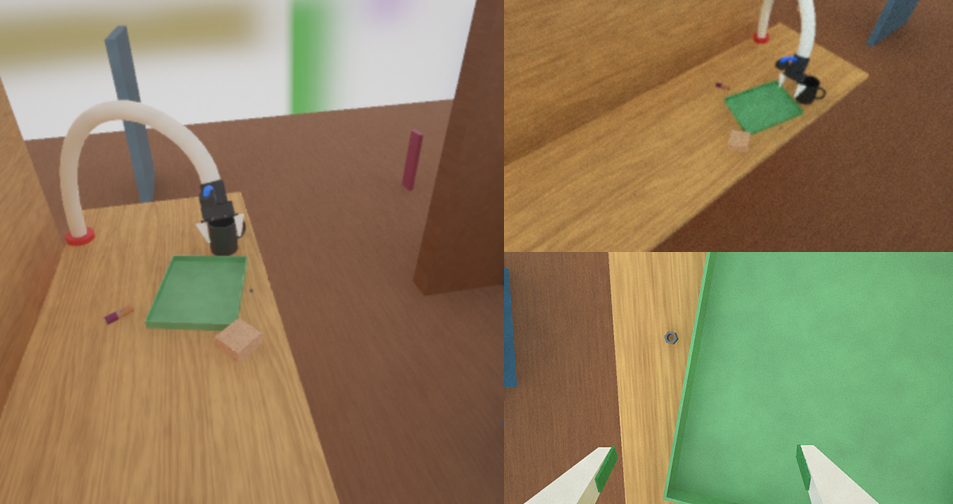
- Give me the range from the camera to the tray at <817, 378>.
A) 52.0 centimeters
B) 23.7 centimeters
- B
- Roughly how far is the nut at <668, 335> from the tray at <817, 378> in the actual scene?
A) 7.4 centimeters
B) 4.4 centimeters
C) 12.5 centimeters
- C
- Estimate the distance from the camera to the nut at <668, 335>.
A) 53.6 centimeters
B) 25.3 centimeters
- B
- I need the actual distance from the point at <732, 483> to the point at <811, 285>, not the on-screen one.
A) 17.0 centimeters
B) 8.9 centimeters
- A
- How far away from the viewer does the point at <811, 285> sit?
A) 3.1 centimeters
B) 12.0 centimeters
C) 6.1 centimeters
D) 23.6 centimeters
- D
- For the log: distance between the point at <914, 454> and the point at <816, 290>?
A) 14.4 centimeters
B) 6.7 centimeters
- A
